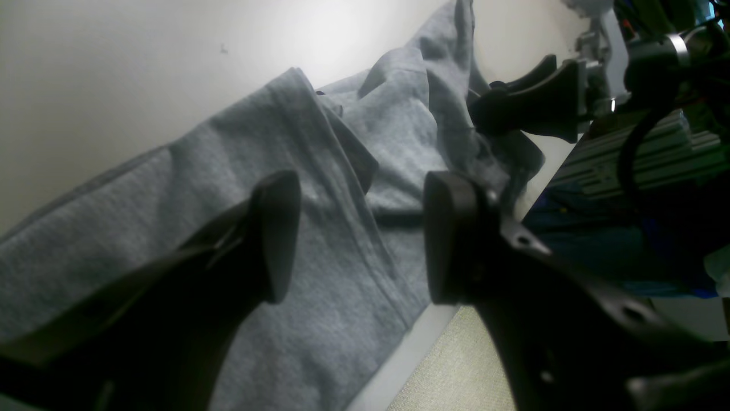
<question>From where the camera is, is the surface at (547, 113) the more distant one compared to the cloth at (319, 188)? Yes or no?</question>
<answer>yes</answer>
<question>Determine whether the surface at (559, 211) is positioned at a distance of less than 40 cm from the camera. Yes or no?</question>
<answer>no</answer>
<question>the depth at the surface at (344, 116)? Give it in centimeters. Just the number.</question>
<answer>21.5</answer>
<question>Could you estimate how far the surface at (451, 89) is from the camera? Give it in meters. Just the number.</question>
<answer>0.267</answer>
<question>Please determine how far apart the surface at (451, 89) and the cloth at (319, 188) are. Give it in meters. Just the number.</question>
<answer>0.152</answer>
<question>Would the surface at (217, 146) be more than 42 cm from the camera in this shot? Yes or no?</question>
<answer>no</answer>
